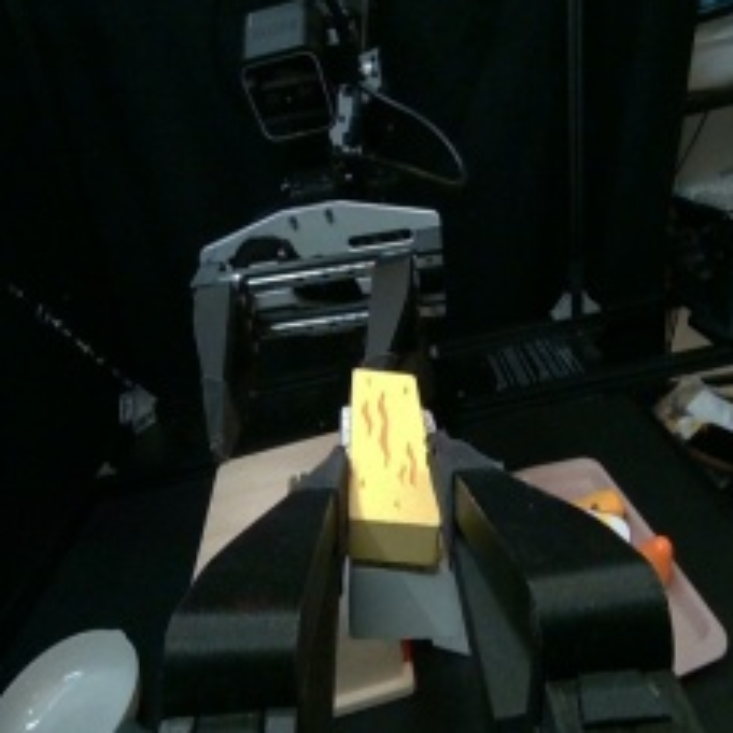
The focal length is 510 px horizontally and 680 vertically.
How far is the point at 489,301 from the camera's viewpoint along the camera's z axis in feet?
2.857

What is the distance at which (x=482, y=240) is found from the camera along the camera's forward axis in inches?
33.14

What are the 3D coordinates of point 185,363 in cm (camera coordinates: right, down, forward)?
(-32.1, -0.4, 90.7)

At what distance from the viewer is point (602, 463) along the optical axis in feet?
1.898

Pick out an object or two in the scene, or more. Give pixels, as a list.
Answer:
- yellow block (395,456)

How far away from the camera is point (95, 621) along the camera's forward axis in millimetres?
532

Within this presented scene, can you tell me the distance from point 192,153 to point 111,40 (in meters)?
0.161

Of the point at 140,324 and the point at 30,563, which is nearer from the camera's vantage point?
the point at 30,563

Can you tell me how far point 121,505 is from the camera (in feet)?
2.260

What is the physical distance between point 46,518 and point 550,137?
832 millimetres

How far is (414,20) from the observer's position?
0.750 meters

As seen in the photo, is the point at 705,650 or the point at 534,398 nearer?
the point at 705,650

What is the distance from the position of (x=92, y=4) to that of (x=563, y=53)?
713 millimetres

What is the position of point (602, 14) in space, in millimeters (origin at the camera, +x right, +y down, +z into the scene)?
(371, -416, 790)

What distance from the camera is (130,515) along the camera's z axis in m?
0.667

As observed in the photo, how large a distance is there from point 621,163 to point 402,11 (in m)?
0.409

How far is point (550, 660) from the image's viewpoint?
2.74 inches

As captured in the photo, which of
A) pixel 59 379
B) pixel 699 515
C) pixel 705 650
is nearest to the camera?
pixel 705 650
